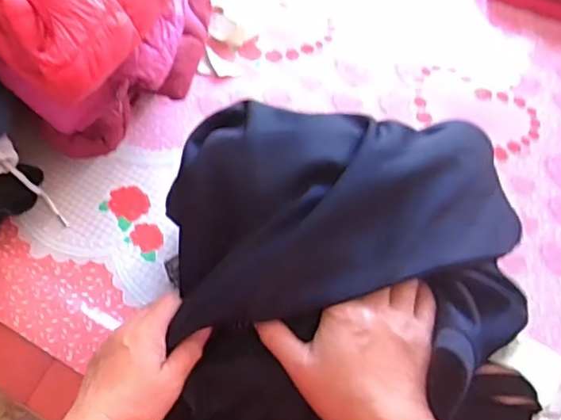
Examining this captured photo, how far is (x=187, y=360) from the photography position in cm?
42.4

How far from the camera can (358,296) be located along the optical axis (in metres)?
0.435

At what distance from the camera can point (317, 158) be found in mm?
443

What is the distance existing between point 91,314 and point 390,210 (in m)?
0.409

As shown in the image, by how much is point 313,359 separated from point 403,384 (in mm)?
62

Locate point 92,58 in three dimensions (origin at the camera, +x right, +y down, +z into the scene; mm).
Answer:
(-185, -149, 503)

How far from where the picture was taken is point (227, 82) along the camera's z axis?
0.841 meters

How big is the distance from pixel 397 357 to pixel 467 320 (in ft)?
0.208

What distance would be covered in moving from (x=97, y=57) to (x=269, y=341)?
314 mm

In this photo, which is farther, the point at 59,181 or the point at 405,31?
the point at 405,31

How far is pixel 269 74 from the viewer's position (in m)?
0.875

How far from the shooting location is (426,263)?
1.445ft

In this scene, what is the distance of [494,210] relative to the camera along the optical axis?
513 millimetres

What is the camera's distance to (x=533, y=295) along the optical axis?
831mm

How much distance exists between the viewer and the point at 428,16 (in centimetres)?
98.9

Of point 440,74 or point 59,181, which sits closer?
point 59,181

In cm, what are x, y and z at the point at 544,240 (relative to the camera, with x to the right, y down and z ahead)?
(34.7, 4.2, 85.8)

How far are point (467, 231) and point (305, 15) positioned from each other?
22.55 inches

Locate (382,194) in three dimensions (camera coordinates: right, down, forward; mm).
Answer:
(71, -12, 441)

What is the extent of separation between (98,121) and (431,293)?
0.424m
